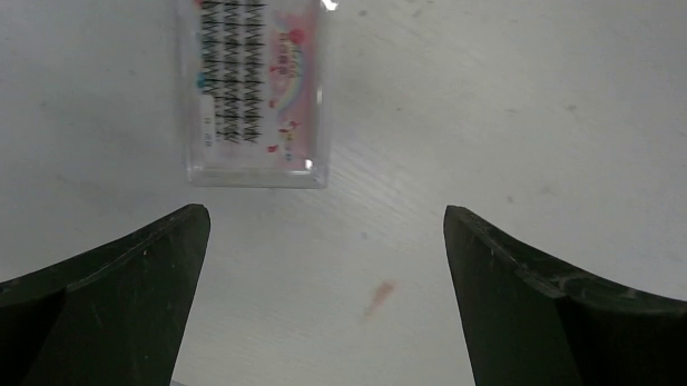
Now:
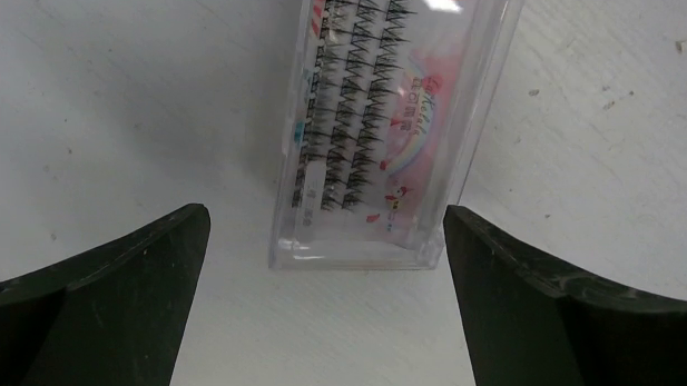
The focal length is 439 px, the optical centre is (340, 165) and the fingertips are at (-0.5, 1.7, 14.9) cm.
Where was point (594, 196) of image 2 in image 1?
[426, 85]
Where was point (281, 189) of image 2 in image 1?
[190, 126]
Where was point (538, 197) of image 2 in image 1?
[388, 95]
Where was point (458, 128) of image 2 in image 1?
[323, 68]
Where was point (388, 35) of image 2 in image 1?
[251, 2]
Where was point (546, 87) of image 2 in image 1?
[370, 8]
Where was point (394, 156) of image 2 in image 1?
[279, 96]
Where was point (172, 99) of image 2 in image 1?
[77, 74]
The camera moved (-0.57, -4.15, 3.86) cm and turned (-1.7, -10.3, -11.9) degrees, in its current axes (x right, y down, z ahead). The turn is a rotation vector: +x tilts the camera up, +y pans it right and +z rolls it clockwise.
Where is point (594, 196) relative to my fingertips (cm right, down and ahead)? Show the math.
Same point in image 1: (426, 85)
Lens distortion: small
Corrected for the turn = (426, 85) rotated by (1.7, 10.3, 11.9) degrees = (529, 96)
Shift in y = 96 - 196 = -100 px
Pixels from centre = 96 - 165 = -69 px
Depth = (focal length × move down - pixels from centre × move ahead) / shift = (439 × (-4.15) - (-69) × 3.86) / (-100) = (-1821.85 - (-266.34)) / (-100) = -1555.51 / (-100) = 15.6 cm
Right of the camera = (x - centre x) × depth / focal length = (594 - 340) × 15.6 / 439 = 9.0 cm
Down from the camera = (y - centre y) × depth / focal length = (196 - 165) × 15.6 / 439 = 1.1 cm
From the fingertips = (right, down, depth) - fingertips = (9.0, 1.1, 15.6) - (-0.5, 1.7, 14.9) = (9.5, -0.6, 0.7) cm
Is that point where the fingertips would close? no
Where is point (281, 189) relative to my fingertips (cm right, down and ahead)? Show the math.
Same point in image 1: (190, 126)
Lens distortion: small
Corrected for the turn = (190, 126) rotated by (1.7, 10.3, 11.9) degrees = (285, 94)
Shift in y = 94 - 189 = -95 px
Pixels from centre = 94 - 165 = -71 px
Depth = (focal length × move down - pixels from centre × move ahead) / shift = (439 × (-4.15) - (-71) × 3.86) / (-95) = (-1821.85 - (-274.06)) / (-95) = -1547.79 / (-95) = 16.3 cm
Right of the camera = (x - centre x) × depth / focal length = (281 - 340) × 16.3 / 439 = -2.2 cm
Down from the camera = (y - centre y) × depth / focal length = (189 - 165) × 16.3 / 439 = 0.9 cm
From the fingertips = (right, down, depth) - fingertips = (-2.2, 0.9, 16.3) - (-0.5, 1.7, 14.9) = (-1.7, -0.8, 1.4) cm
Is that point where the fingertips would close? maybe
